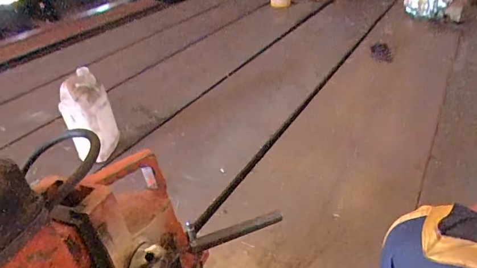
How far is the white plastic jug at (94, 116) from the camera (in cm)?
130.3
